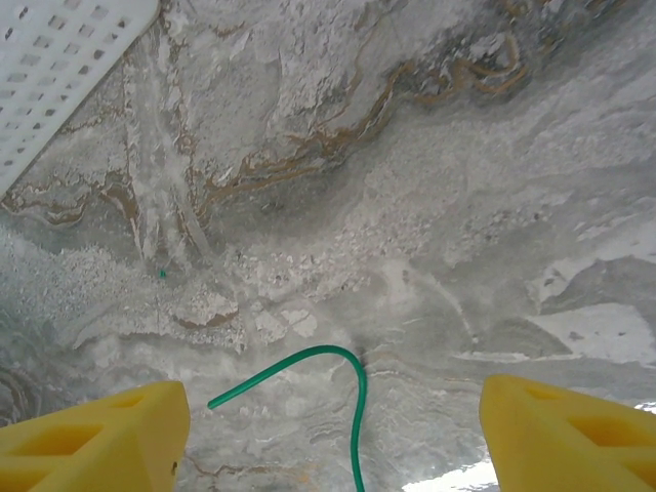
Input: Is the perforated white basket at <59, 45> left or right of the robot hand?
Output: left
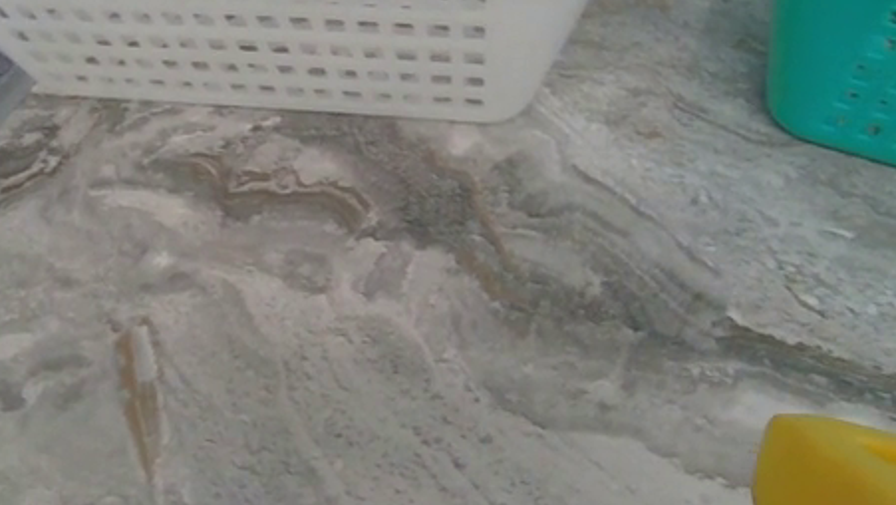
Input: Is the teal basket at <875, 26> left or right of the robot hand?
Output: right
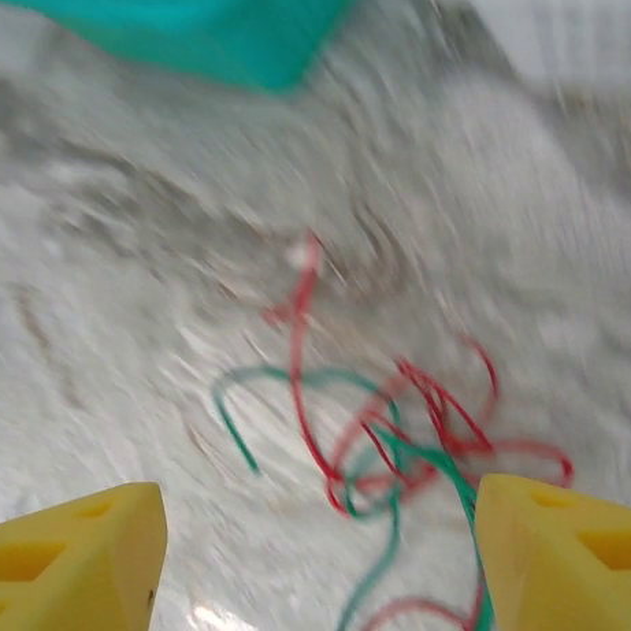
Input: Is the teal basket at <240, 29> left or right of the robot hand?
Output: left
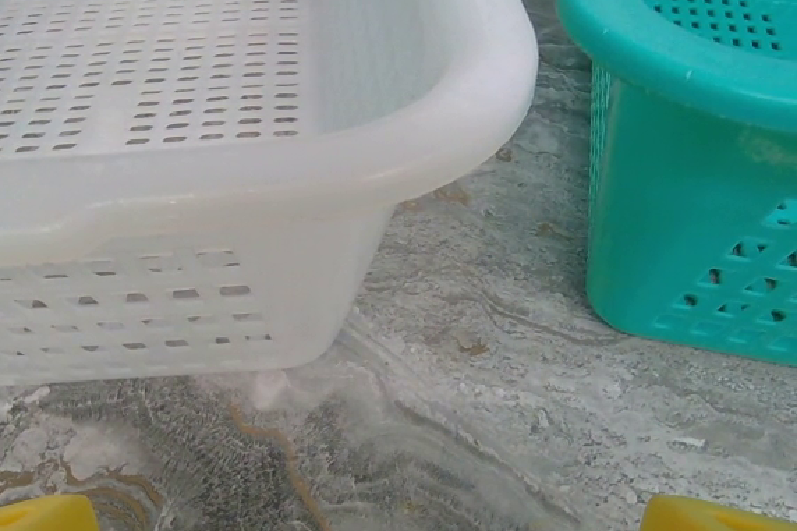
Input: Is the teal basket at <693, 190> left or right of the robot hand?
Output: right
